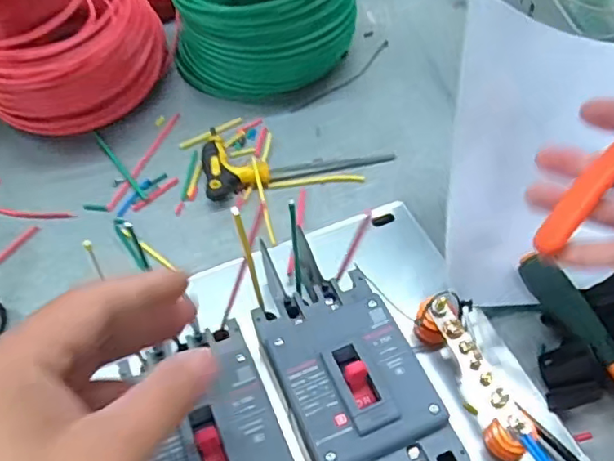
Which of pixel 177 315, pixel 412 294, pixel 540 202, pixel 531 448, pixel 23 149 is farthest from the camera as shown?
pixel 23 149

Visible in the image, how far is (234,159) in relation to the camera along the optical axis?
1.696 feet

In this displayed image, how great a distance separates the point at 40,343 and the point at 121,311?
38 mm

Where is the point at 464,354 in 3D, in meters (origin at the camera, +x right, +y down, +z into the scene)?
(0.099, 0.078, 0.352)

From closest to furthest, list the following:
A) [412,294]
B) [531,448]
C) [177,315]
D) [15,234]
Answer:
1. [177,315]
2. [531,448]
3. [412,294]
4. [15,234]

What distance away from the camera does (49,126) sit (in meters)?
0.53

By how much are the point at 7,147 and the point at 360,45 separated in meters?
0.38

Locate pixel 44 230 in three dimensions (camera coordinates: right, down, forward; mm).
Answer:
(-230, 0, 477)

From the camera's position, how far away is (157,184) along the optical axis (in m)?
0.51

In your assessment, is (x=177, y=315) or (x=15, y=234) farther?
(x=15, y=234)

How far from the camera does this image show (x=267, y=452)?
0.28 meters

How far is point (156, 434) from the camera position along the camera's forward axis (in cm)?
21.1

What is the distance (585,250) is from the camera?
0.32 m

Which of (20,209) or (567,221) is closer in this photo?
(567,221)

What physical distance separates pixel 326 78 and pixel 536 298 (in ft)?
1.03

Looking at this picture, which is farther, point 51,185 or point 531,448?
point 51,185

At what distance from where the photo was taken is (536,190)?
34.8 cm

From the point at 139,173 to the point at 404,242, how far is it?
252 mm

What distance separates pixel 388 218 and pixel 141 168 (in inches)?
9.27

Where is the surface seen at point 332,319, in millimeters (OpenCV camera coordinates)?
(15, 53, 329)

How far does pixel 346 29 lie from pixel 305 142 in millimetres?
136

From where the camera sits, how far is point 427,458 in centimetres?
29.0

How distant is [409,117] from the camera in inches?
21.22
